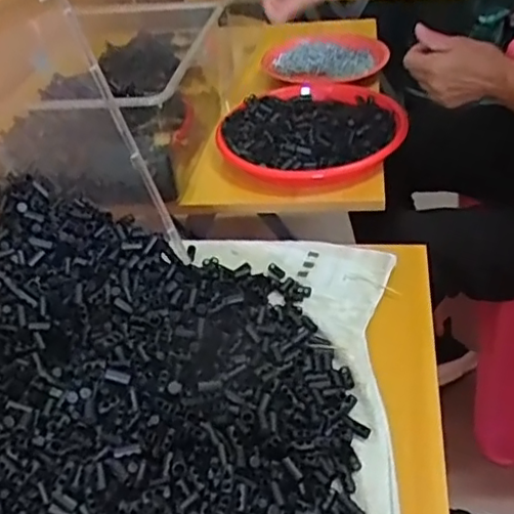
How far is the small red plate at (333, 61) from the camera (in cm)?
105.6
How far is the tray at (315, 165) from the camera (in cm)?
83.1
